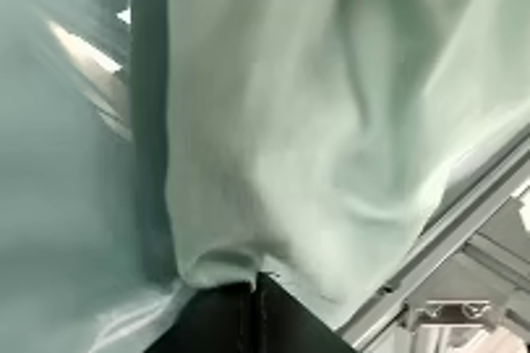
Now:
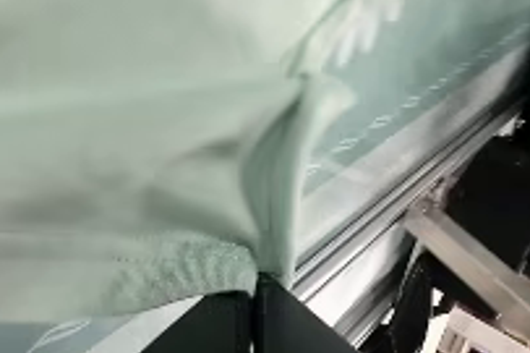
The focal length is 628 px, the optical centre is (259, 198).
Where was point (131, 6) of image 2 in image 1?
out of view
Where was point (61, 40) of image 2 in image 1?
out of view
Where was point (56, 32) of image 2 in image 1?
out of view
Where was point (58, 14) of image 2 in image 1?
out of view
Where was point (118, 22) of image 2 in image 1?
out of view
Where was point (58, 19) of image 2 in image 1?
out of view
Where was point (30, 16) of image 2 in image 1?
out of view
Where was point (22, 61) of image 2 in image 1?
out of view
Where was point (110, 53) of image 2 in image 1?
out of view
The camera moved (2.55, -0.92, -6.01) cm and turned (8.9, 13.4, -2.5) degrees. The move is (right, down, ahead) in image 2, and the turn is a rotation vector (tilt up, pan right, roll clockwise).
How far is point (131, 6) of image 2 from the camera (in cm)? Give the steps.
In image 1: out of view, so can't triangulate
Depth ≈ 17.7 cm
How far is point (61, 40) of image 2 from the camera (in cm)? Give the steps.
In image 1: out of view, so can't triangulate
Depth ≈ 16.5 cm
